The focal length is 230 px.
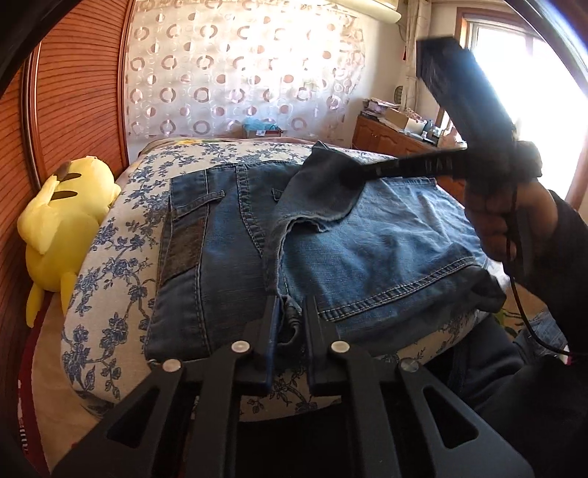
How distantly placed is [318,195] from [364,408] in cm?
18.1

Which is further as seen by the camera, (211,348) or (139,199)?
(139,199)

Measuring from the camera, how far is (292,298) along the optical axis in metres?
0.13

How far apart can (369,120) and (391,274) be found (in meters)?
2.28

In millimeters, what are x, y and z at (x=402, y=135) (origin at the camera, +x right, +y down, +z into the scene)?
(926, -911, 1575)

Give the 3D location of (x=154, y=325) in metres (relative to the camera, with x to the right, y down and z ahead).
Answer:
(-0.086, 0.051, 0.116)

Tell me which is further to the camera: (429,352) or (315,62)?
(315,62)

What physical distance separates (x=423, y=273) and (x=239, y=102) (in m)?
2.11

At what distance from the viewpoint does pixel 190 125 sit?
1.71 metres

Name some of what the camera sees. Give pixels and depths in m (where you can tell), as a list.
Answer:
- yellow plush toy (66, 220)
- blue floral cover (110, 276): 0.154 m
- wooden dresser (397, 139): 1.644 m
- ring-patterned curtain (239, 74)
- pants (323, 191): 0.206 m

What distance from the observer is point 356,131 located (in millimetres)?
2167

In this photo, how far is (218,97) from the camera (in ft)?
5.33

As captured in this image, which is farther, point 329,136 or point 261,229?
point 329,136

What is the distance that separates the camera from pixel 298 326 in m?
0.11

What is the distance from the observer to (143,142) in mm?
1632

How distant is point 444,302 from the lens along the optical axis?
0.16 m

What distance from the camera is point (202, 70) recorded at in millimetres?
1395

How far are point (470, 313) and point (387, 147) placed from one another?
1976 mm
